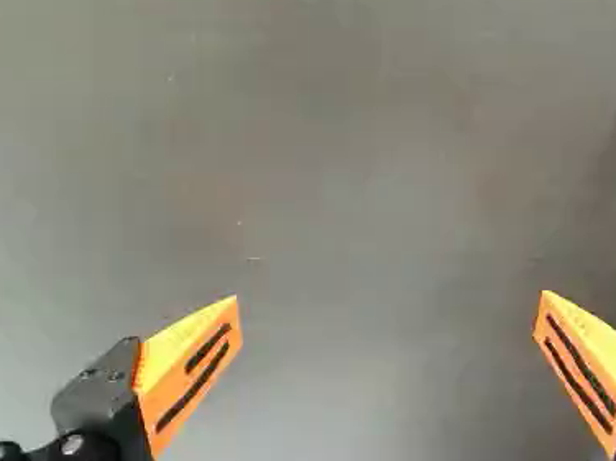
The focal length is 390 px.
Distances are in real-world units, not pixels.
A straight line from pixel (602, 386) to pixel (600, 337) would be 1.8 centimeters long.
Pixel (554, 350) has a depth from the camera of 15.3 centimeters.
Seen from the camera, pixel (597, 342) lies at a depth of 12.5 centimeters.
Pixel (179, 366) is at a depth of 14.7 centimeters.
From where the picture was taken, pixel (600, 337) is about 12.7 centimeters away.
